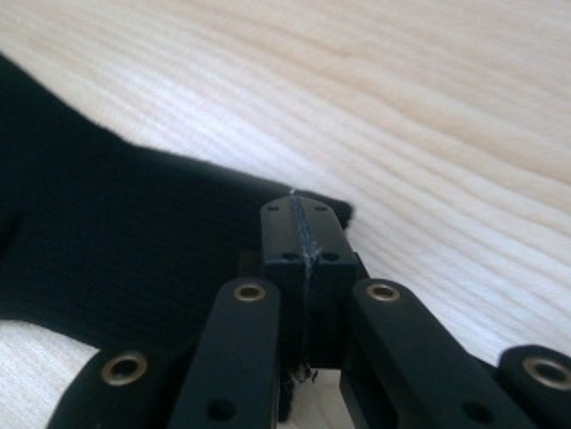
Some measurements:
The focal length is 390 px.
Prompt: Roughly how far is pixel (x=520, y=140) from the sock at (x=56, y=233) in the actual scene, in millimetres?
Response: I get 178 millimetres.

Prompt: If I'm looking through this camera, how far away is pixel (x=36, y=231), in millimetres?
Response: Depth: 123 millimetres.

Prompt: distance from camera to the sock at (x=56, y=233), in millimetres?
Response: Roughly 121 millimetres.

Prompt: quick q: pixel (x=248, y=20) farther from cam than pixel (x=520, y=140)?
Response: Yes

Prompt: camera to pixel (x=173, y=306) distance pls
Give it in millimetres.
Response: It's roughly 104 millimetres from the lens.

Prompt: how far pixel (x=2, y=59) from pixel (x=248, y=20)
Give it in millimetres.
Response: 118 millimetres

